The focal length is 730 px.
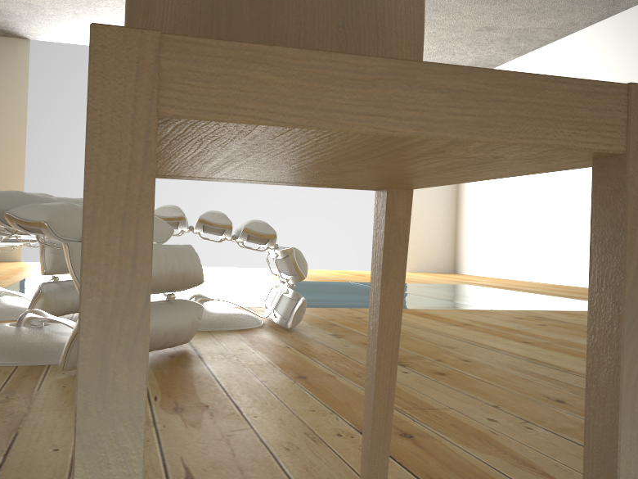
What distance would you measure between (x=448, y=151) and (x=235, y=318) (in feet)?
7.17

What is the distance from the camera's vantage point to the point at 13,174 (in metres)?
7.87

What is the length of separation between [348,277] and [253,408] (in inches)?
227

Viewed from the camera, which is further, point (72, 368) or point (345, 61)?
point (72, 368)

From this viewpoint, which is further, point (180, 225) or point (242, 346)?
point (180, 225)

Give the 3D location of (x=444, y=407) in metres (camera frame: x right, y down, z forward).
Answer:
(0.25, 0.33, 1.45)

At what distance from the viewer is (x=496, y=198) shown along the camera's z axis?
840 centimetres

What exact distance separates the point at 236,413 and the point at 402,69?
0.99 meters

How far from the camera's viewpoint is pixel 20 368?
1694 millimetres

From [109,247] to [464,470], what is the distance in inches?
30.8

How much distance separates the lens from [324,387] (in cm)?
160

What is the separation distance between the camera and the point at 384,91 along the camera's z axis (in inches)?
18.2

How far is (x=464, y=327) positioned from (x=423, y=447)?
1.82 metres

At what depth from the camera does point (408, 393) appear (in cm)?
158

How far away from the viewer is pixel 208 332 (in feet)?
8.18

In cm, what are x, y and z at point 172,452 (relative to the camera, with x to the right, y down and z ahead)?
(-22, 32, 107)

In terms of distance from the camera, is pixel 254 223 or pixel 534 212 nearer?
pixel 254 223

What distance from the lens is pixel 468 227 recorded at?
9.02 meters

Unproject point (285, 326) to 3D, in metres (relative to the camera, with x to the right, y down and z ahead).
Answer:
(-0.12, 0.31, 2.56)

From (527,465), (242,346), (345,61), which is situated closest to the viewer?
(345,61)

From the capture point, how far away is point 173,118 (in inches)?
16.8

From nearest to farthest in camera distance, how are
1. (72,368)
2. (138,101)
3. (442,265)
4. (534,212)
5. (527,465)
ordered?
(138,101) → (527,465) → (72,368) → (534,212) → (442,265)

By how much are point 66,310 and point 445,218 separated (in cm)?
714
